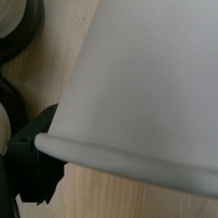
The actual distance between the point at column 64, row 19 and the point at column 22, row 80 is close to 6.3 centimetres.
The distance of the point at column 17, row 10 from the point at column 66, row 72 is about 5.7 centimetres.
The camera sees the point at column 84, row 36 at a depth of 17.7 centimetres.
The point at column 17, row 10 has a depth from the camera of 15.7 centimetres.
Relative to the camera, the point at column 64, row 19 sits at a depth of 17.7 centimetres.
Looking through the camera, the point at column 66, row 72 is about 17.6 centimetres away.
